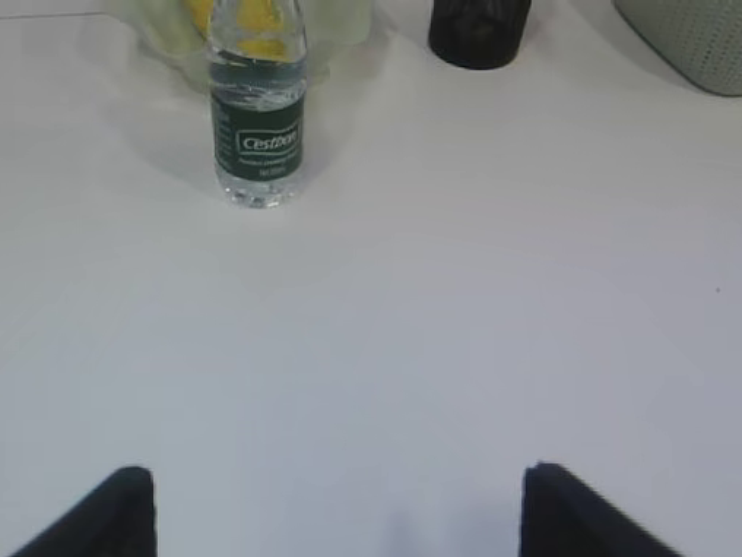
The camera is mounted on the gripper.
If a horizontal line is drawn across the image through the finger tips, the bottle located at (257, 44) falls above it.
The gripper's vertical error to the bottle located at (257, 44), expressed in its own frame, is 8 cm up.
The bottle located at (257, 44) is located 34 cm from the end effector's fingertips.
